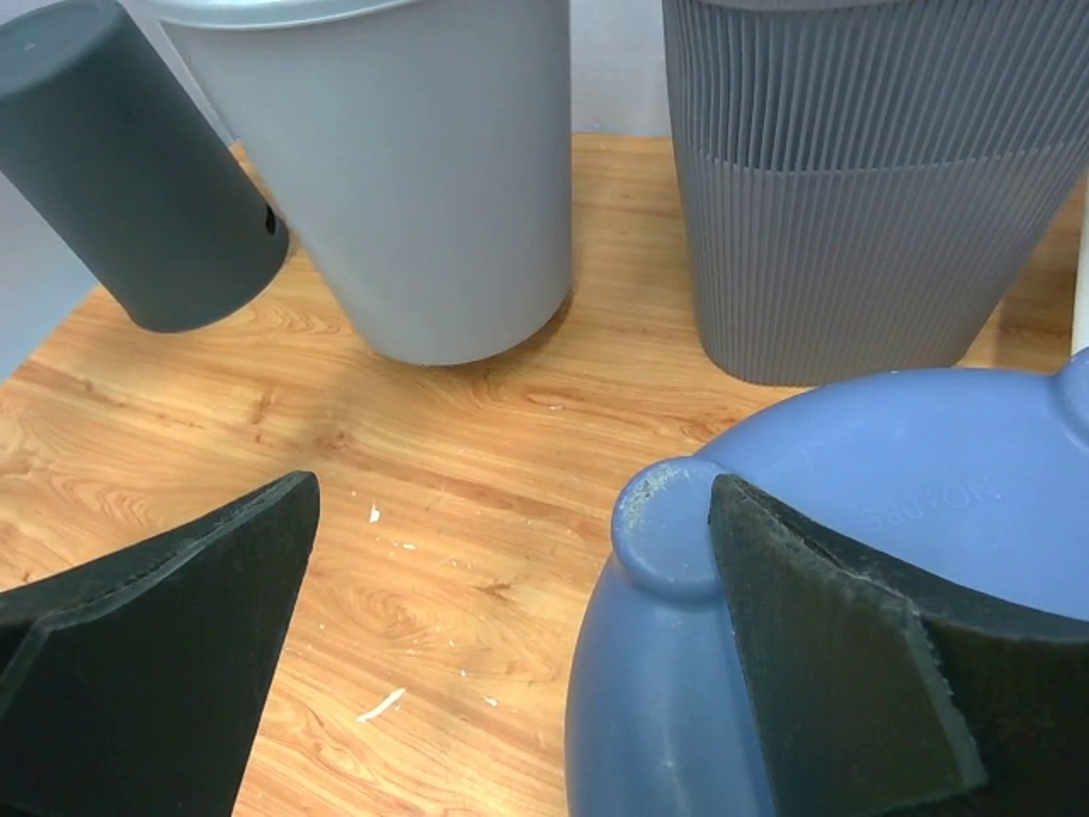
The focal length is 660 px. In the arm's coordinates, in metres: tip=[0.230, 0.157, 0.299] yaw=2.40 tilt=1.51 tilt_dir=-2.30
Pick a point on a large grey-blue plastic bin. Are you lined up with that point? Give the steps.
Large grey-blue plastic bin: pixel (882, 154)
Spot straight below the gripper: (627, 736)
Error right in the picture ≈ 0.156 m
Error up in the picture ≈ 0.206 m
Picture right, in the arm's axes = (cos(yaw), sin(yaw)) = (cos(2.40), sin(2.40)) = (-0.737, 0.675)
Picture up, in the arm's axes = (-sin(yaw), cos(yaw)) = (-0.675, -0.737)
Move = error right × picture right + error up × picture up = 0.156 × (-0.737, 0.675) + 0.206 × (-0.675, -0.737) = (-0.254, -0.047) m
Goal = tip + move = (0.230, 0.157) + (-0.254, -0.047) = (-0.024, 0.110) m
Length of the move = √((-0.254)² + (-0.047)²) = 0.258 m
Lined up (within 0.02 m)? 0.258 ≥ 0.02, so no
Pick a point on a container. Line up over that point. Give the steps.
Container: pixel (402, 126)
Spot straight below the gripper: (627, 736)
Error right in the picture ≈ -0.073 m
Error up in the picture ≈ 0.241 m
Picture right, in the arm's axes = (cos(yaw), sin(yaw)) = (cos(2.40), sin(2.40)) = (-0.737, 0.675)
Picture up, in the arm's axes = (-sin(yaw), cos(yaw)) = (-0.675, -0.737)
Move = error right × picture right + error up × picture up = -0.073 × (-0.737, 0.675) + 0.241 × (-0.675, -0.737) = (-0.109, -0.227) m
Goal = tip + move = (0.230, 0.157) + (-0.109, -0.227) = (0.121, -0.070) m
Length of the move = √((-0.109)² + (-0.227)²) = 0.252 m
Lined up already (within 0.02 m)? 0.252 ≥ 0.02, so no
